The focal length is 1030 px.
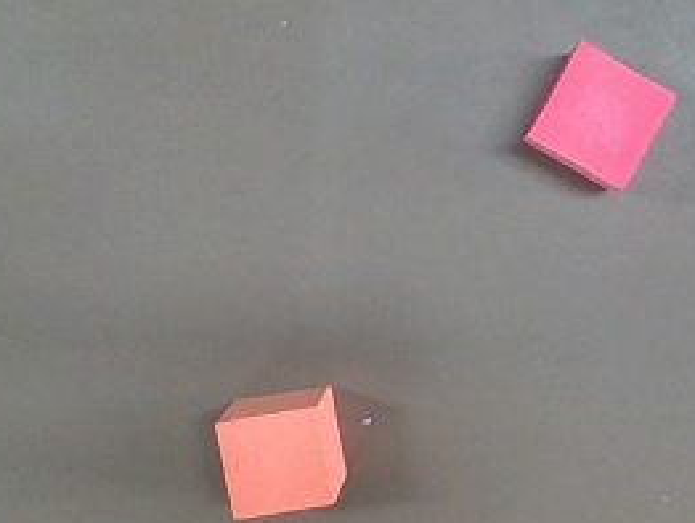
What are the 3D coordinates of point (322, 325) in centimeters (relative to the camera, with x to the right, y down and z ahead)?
(-1.5, 4.1, 64.5)

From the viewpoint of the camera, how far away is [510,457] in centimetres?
63.7

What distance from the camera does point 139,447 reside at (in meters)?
0.665

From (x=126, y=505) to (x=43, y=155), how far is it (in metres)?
0.227

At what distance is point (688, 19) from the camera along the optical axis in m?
0.604

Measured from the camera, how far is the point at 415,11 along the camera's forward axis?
623 mm

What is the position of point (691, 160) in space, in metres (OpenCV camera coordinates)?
(0.207, -0.061, 0.610)

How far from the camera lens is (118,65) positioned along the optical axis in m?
0.646

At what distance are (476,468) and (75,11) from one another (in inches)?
14.63

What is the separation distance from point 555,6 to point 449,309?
19.1 cm

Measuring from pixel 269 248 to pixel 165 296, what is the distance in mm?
72

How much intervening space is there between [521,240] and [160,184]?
0.224 m

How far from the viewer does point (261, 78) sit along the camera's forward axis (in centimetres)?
63.7

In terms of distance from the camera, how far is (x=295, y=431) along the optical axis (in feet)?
1.938

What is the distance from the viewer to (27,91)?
654 millimetres

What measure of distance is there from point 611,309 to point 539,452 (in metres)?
0.101

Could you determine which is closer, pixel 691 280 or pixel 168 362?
pixel 691 280

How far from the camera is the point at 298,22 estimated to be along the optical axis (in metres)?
0.631

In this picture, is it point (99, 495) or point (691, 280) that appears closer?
point (691, 280)

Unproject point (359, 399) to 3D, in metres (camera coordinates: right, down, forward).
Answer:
(0.008, 0.088, 0.646)
